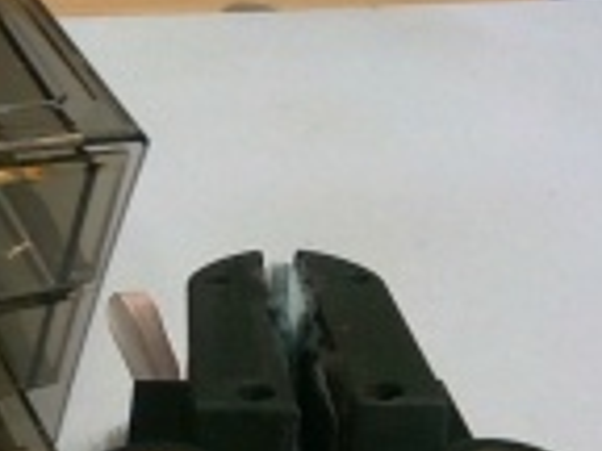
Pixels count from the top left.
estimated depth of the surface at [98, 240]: 15.8 centimetres
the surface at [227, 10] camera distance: 45.4 centimetres
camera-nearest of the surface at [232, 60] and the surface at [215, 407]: the surface at [215, 407]
